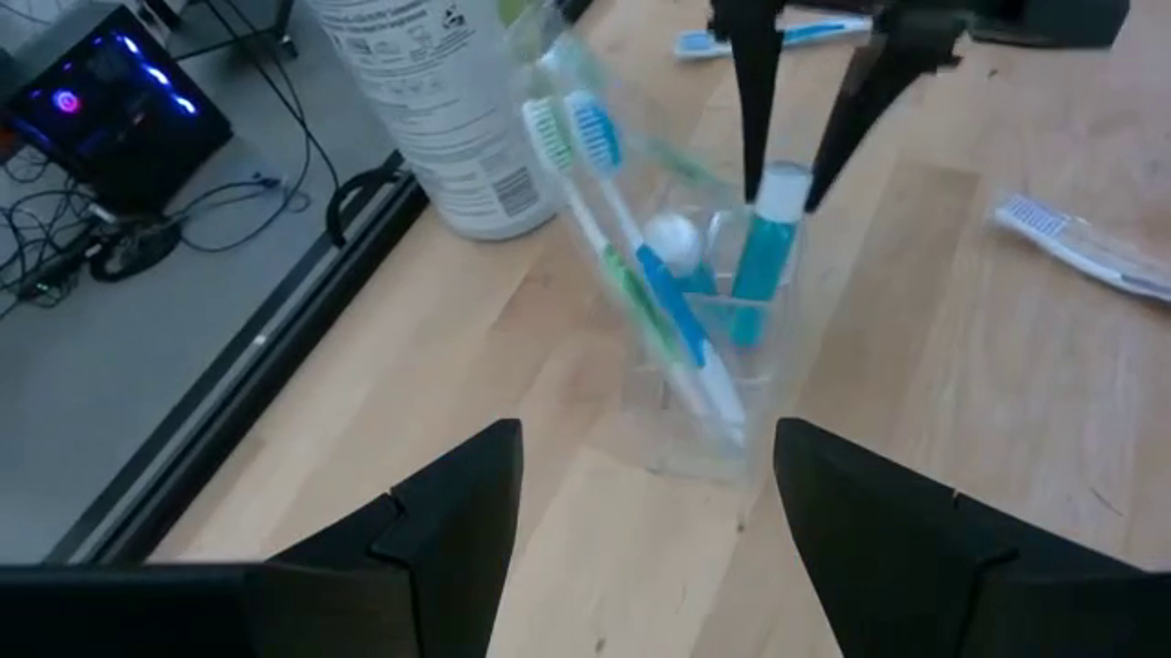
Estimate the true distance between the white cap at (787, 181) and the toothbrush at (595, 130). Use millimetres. 84 millimetres
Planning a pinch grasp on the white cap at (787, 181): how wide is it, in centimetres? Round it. 2 centimetres
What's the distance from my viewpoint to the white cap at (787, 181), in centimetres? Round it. 25 centimetres
